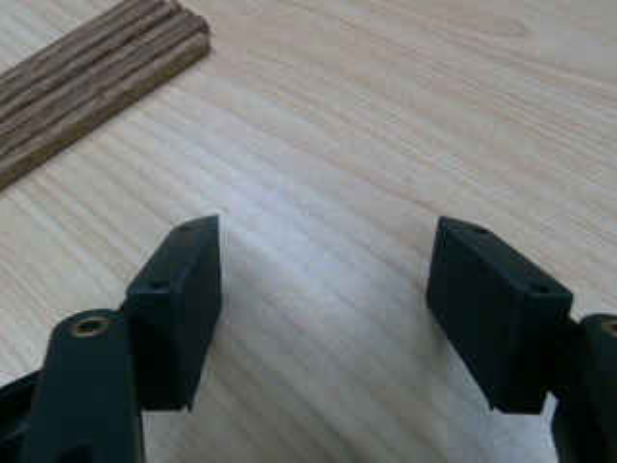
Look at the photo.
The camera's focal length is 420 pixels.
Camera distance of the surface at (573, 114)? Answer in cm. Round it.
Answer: 14
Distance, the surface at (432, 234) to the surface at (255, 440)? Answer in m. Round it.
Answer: 0.07
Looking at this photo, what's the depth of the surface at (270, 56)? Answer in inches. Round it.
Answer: 6
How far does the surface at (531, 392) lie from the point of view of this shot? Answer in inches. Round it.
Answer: 3
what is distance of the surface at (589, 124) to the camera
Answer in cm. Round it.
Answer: 14
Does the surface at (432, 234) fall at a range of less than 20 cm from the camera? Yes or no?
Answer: yes
